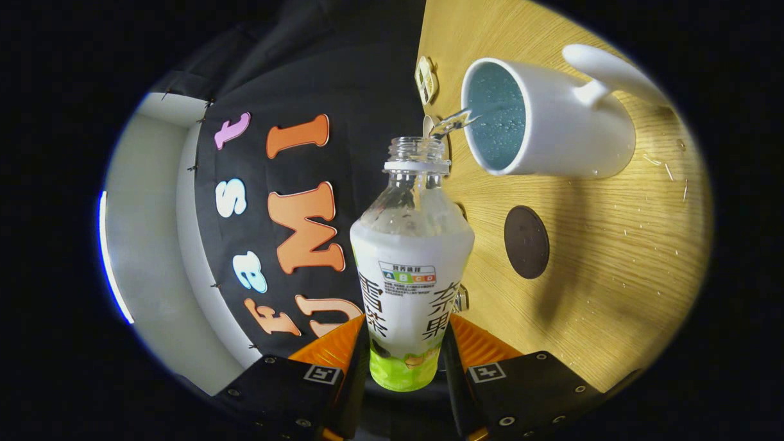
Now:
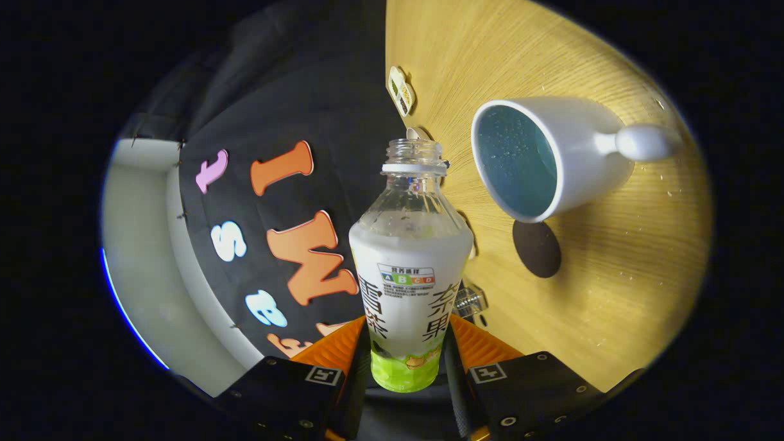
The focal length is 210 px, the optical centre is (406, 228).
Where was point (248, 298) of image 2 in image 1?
[236, 257]
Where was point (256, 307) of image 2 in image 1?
[241, 269]
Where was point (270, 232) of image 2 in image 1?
[272, 195]
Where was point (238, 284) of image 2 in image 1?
[229, 242]
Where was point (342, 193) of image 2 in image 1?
[350, 168]
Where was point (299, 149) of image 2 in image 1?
[318, 121]
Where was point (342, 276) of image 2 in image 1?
[332, 250]
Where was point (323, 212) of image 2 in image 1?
[327, 183]
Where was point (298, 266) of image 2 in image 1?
[291, 232]
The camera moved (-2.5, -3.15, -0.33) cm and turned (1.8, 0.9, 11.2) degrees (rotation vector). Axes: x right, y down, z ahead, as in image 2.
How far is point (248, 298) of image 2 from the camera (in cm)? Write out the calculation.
Match in image 1: (236, 257)
Lens distortion: too large to triangulate
Depth by eye ≈ 70.6 cm
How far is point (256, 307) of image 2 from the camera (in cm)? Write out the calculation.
Match in image 1: (241, 269)
Lens distortion: too large to triangulate
Depth by eye ≈ 71.3 cm
